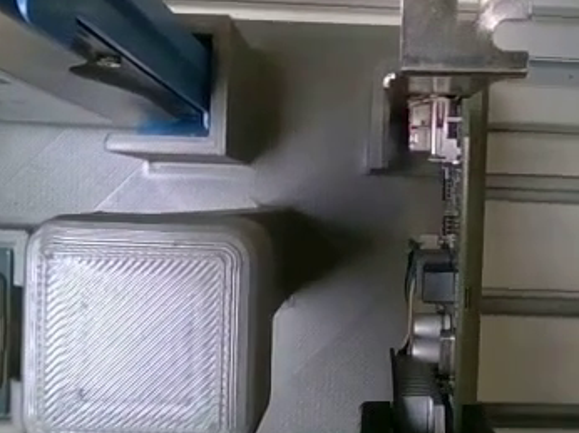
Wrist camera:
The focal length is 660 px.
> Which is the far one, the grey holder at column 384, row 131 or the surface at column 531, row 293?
surface at column 531, row 293
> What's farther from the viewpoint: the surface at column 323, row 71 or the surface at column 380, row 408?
surface at column 323, row 71
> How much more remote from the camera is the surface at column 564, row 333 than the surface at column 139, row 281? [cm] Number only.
13.7
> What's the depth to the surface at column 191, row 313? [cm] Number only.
7.4
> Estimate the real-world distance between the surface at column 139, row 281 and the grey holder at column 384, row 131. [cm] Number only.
10.7
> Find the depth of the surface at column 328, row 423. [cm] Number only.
21.5
